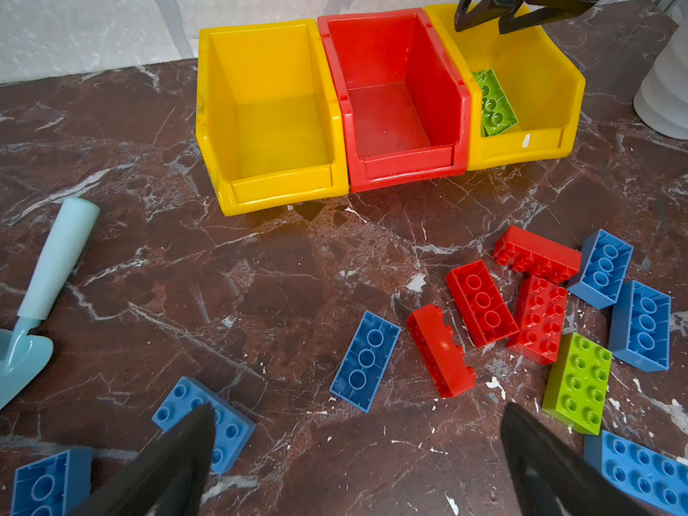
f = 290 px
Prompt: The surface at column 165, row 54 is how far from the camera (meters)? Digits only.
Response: 0.423

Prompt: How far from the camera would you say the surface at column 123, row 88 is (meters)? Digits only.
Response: 0.380

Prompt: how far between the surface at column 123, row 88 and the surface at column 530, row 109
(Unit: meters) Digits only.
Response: 0.504

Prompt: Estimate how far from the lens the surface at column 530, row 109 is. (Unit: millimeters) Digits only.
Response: 329

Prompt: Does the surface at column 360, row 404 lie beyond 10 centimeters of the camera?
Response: yes

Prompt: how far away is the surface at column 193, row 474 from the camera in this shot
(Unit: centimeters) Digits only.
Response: 8.7

